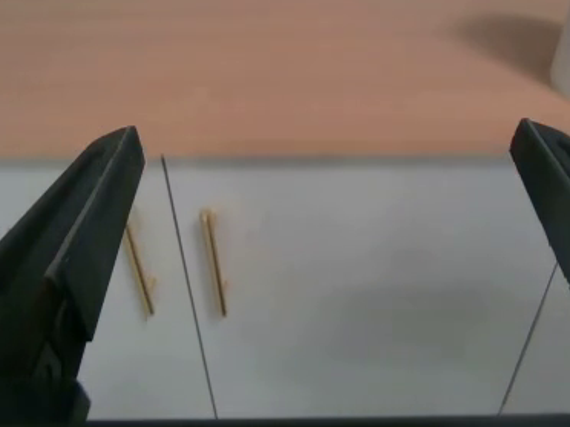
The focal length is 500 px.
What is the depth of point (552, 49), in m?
0.56
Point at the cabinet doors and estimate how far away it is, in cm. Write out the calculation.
Pixel: (340, 264)
Edges: (200, 288), (543, 287)
Size in the image = √((543 - 200)² + (288 - 287)²) = 343 px
Physical size ≈ 38.4 cm
Distance = focal length · physical size / size in the image = 500 · 38.4 / 343 = 56.0 cm
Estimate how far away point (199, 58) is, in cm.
56.1
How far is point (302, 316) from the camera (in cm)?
58.0
